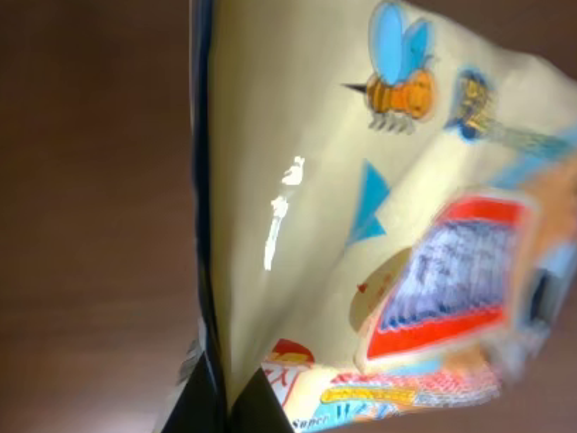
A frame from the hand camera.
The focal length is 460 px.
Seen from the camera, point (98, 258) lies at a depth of 31.0cm.
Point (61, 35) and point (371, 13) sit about 21.5cm from each other.
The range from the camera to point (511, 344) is 24.1cm.
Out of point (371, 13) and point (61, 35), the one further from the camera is point (61, 35).
